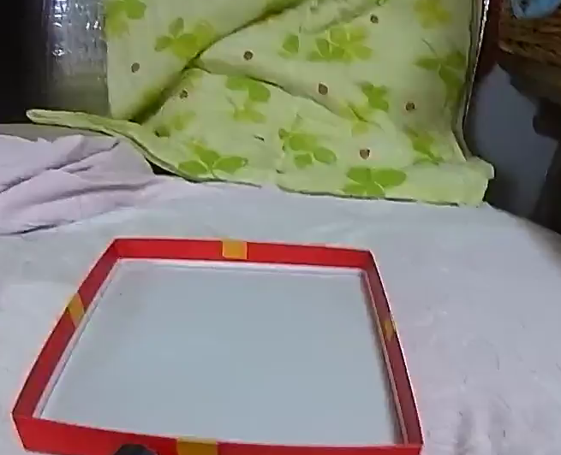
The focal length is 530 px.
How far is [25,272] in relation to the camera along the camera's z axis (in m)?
0.522

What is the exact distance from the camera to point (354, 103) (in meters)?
0.934

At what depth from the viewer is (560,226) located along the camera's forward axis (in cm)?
113.2

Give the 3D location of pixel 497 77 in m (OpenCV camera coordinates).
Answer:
(0.469, -0.350, 1.079)

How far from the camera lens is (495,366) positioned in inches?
16.52

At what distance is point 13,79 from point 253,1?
60.7 centimetres

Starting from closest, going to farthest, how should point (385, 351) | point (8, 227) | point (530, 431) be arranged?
1. point (530, 431)
2. point (385, 351)
3. point (8, 227)

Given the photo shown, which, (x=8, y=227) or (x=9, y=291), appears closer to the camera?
(x=9, y=291)

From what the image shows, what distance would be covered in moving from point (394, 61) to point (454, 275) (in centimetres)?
55.4

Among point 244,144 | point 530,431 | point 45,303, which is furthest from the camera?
point 244,144

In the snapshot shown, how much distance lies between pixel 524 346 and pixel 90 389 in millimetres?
383

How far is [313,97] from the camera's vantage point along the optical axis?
37.19 inches

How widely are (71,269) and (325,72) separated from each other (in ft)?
2.013

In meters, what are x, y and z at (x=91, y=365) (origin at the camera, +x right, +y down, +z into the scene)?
(-0.152, 0.103, 0.386)

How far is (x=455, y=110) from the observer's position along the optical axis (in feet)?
3.301

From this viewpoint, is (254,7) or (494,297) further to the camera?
(254,7)

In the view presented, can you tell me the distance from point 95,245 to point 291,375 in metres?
0.322

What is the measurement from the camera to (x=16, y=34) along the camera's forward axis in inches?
42.53

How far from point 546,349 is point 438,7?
77.1 cm

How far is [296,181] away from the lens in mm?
807

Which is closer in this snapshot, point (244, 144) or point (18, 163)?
point (18, 163)

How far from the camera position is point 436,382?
0.400 m

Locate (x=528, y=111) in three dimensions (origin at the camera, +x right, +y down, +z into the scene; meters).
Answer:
(0.558, -0.283, 1.100)
